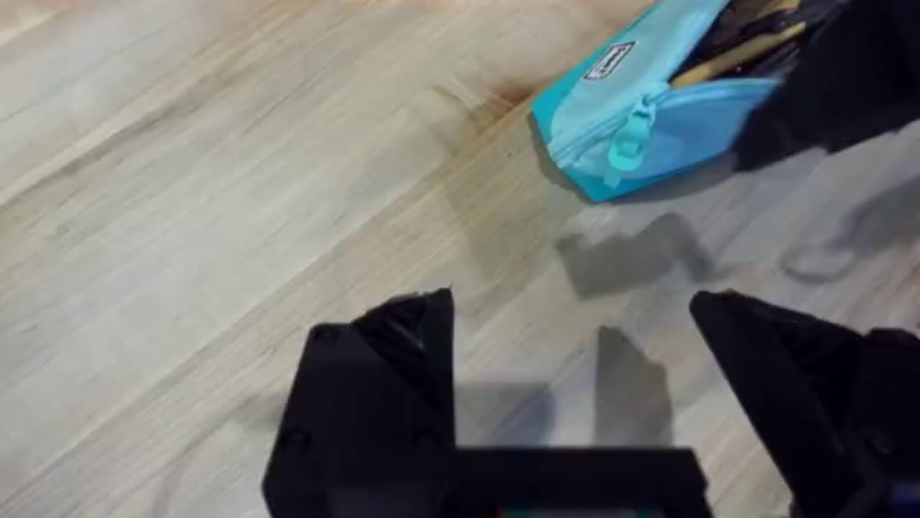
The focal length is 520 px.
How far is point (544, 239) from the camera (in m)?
0.319
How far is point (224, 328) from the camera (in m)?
0.288
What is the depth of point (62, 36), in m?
0.324
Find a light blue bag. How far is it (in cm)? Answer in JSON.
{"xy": [630, 130], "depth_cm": 25.8}
